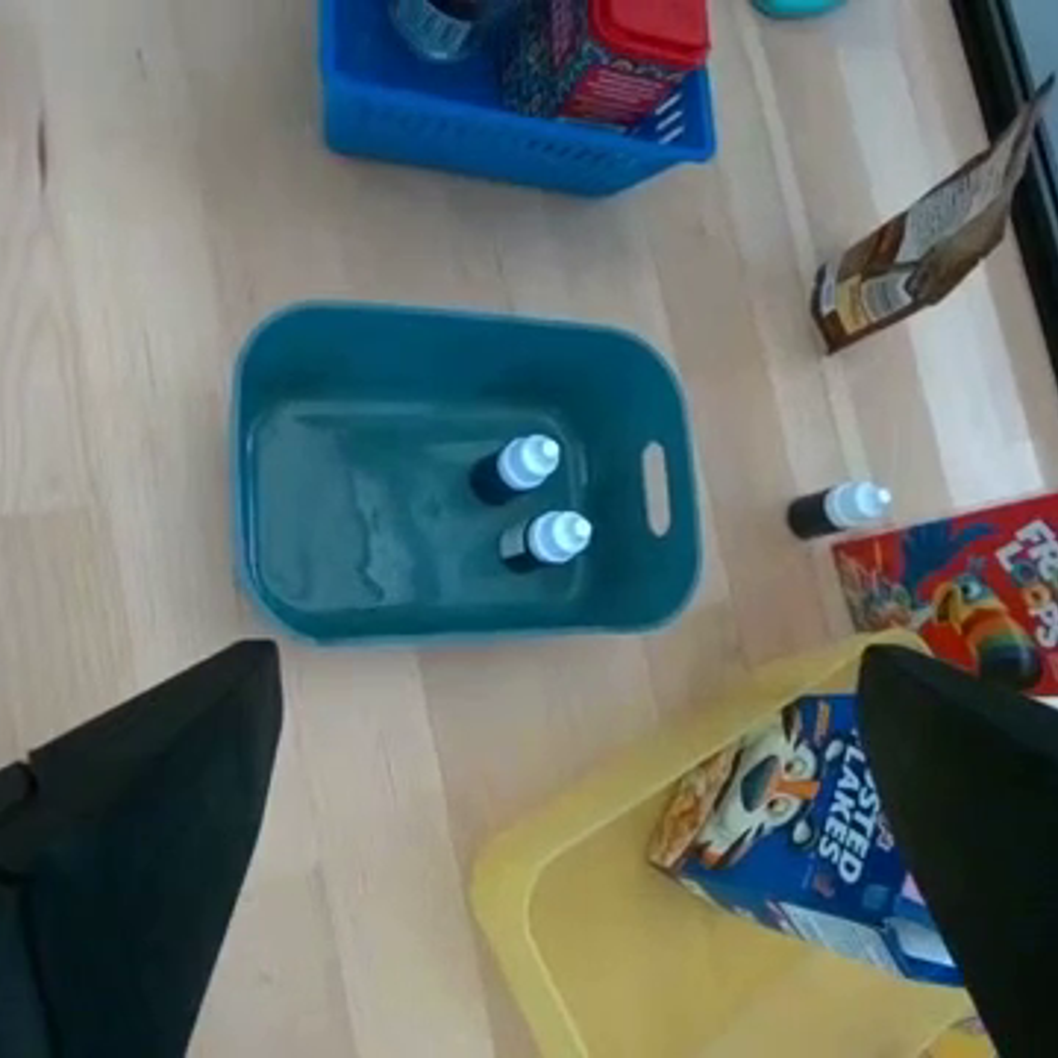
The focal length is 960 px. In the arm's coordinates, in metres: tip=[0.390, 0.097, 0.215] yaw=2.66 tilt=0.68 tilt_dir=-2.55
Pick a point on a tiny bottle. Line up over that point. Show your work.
Tiny bottle: pixel (524, 465)
Spot straight below the gripper: (273, 720)
Error right in the image ≈ 0.074 m
Error up in the image ≈ 0.086 m
Image right, in the arm's axes = (cos(yaw), sin(yaw)) = (cos(2.66), sin(2.66)) = (-0.886, 0.463)
Image up, in the arm's axes = (-sin(yaw), cos(yaw)) = (-0.463, -0.886)
Move = error right · image right + error up · image up = 0.074 · (-0.886, 0.463) + 0.086 · (-0.463, -0.886) = (-0.105, -0.042) m
New position = tip + move = (0.390, 0.097) + (-0.105, -0.042) = (0.285, 0.055) m
Distance to move = √((-0.105)² + (-0.042)²) = 0.113 m
Lined up to begin with (within 0.02 m)? 0.113 ≥ 0.02, so no
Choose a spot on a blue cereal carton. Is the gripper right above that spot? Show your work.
Blue cereal carton: pixel (771, 841)
Spot straight below the gripper: (273, 720)
Error right in the image ≈ 0.152 m
Error up in the image ≈ -0.038 m
Image right, in the arm's axes = (cos(yaw), sin(yaw)) = (cos(2.66), sin(2.66)) = (-0.886, 0.463)
Image up, in the arm's axes = (-sin(yaw), cos(yaw)) = (-0.463, -0.886)
Move = error right · image right + error up · image up = 0.152 · (-0.886, 0.463) + (-0.038) · (-0.463, -0.886) = (-0.117, 0.104) m
New position = tip + move = (0.390, 0.097) + (-0.117, 0.104) = (0.273, 0.201) m
Distance to move = √((-0.117)² + 0.104²) = 0.157 m
Lined up (within 0.02 m)? 0.157 ≥ 0.02, so no
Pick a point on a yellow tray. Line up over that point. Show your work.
Yellow tray: pixel (648, 980)
Spot straight below the gripper: (273, 720)
Error right in the image ≈ 0.143 m
Error up in the image ≈ -0.093 m
Image right, in the arm's axes = (cos(yaw), sin(yaw)) = (cos(2.66), sin(2.66)) = (-0.886, 0.463)
Image up, in the arm's axes = (-sin(yaw), cos(yaw)) = (-0.463, -0.886)
Move = error right · image right + error up · image up = 0.143 · (-0.886, 0.463) + (-0.093) · (-0.463, -0.886) = (-0.084, 0.149) m
New position = tip + move = (0.390, 0.097) + (-0.084, 0.149) = (0.306, 0.246) m
Distance to move = √((-0.084)² + 0.149²) = 0.171 m
Lined up to begin with (within 0.02 m)? 0.171 ≥ 0.02, so no
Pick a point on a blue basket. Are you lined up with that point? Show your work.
Blue basket: pixel (418, 113)
Spot straight below the gripper: (273, 720)
Error right in the image ≈ 0.029 m
Error up in the image ≈ 0.203 m
Image right, in the arm's axes = (cos(yaw), sin(yaw)) = (cos(2.66), sin(2.66)) = (-0.886, 0.463)
Image up, in the arm's axes = (-sin(yaw), cos(yaw)) = (-0.463, -0.886)
Move = error right · image right + error up · image up = 0.029 · (-0.886, 0.463) + 0.203 · (-0.463, -0.886) = (-0.120, -0.166) m
New position = tip + move = (0.390, 0.097) + (-0.120, -0.166) = (0.270, -0.069) m
Distance to move = √((-0.120)² + (-0.166)²) = 0.205 m
Lined up (within 0.02 m)? 0.205 ≥ 0.02, so no
